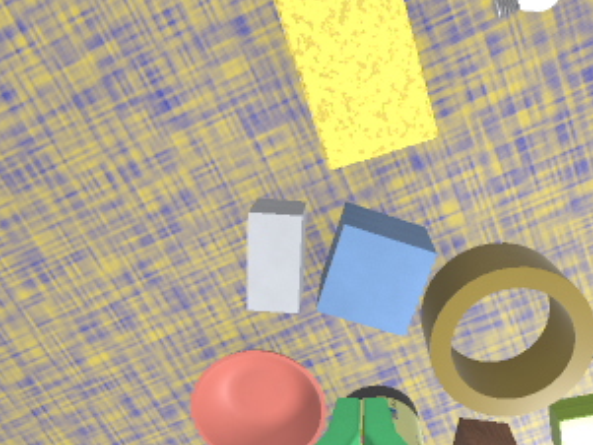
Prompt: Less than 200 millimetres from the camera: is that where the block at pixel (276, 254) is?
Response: No.

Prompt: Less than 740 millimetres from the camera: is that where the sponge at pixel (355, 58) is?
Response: Yes.

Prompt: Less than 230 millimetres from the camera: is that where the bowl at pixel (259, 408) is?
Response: No.

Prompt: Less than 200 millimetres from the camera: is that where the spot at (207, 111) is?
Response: No.

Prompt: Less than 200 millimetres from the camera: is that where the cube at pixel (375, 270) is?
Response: No.

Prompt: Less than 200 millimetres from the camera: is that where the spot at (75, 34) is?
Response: No.

